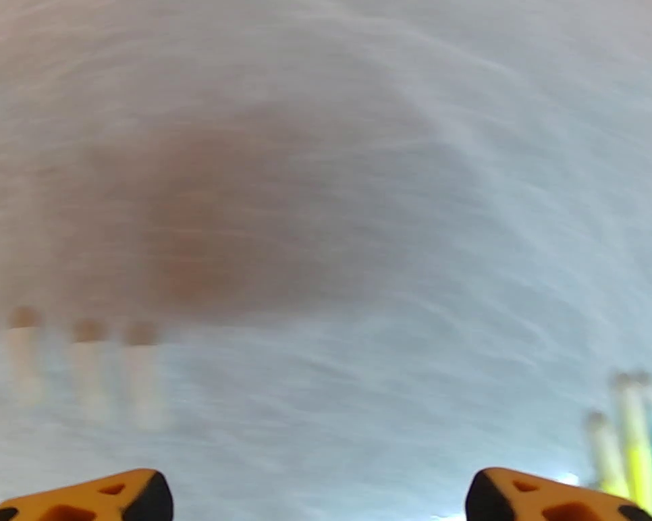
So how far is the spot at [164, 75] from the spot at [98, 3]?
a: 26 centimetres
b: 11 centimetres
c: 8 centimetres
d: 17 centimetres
c
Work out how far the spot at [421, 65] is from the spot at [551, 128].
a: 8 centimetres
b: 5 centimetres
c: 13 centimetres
a
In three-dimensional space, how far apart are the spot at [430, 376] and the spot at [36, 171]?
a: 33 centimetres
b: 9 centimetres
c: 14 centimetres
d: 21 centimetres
d
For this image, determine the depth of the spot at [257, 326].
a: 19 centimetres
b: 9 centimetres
a
